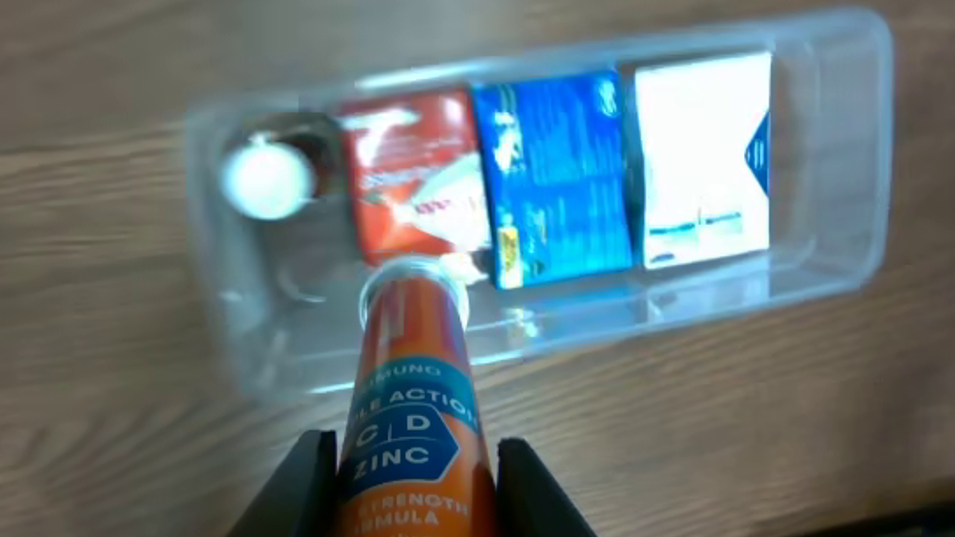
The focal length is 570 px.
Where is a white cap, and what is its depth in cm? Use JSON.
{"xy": [267, 181], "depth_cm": 21.9}
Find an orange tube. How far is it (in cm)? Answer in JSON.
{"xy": [416, 516], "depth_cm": 7.2}
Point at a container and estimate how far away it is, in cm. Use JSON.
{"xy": [283, 269], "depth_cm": 34.2}
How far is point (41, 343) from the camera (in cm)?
33.2
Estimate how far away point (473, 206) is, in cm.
31.5
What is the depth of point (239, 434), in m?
0.360
